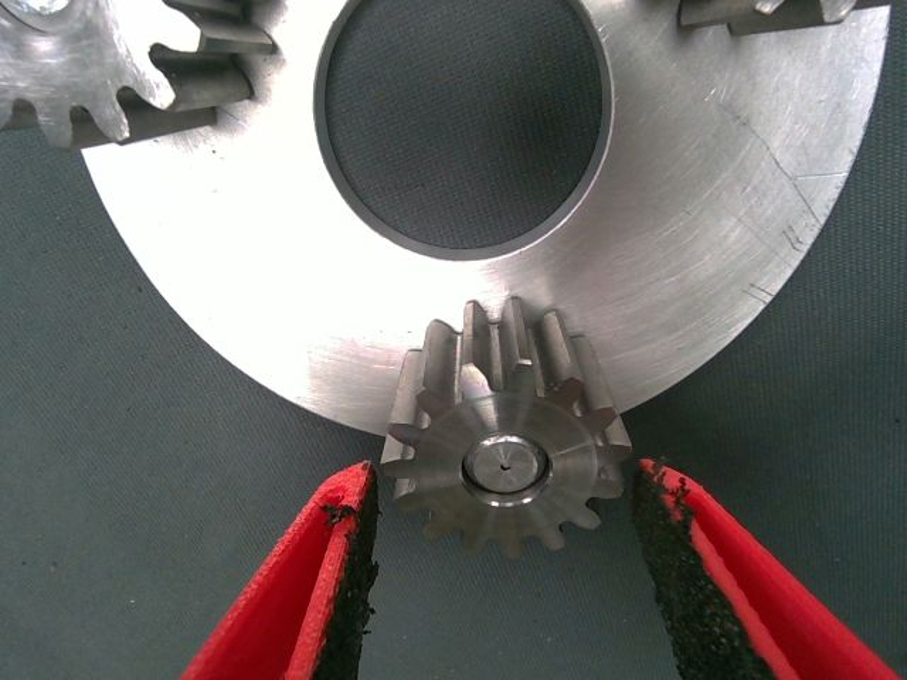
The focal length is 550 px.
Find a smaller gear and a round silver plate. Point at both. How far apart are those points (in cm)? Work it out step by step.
Smaller gear: pixel (508, 438), depth ≈ 8.7 cm
Round silver plate: pixel (716, 180), depth ≈ 9.5 cm
Difference across the image ≈ 5.7 cm
Depth difference = 9.5 − 8.7 = 0.8 cm
Total distance = √(difference across the image² + depth difference²) = √(5.7² + 0.8²) = 5.8 cm
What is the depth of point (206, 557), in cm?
14.6
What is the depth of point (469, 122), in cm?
9.7
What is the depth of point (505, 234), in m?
0.105
